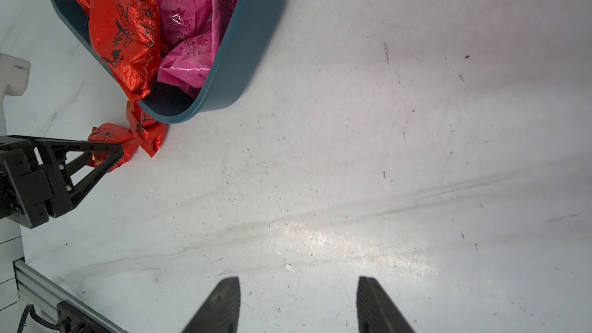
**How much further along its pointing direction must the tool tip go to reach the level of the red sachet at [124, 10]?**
5.8 in

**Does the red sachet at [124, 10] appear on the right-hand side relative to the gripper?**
no

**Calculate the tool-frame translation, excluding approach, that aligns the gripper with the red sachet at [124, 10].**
5.2 in to the left, 3.4 in up

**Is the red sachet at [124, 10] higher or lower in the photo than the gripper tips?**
higher

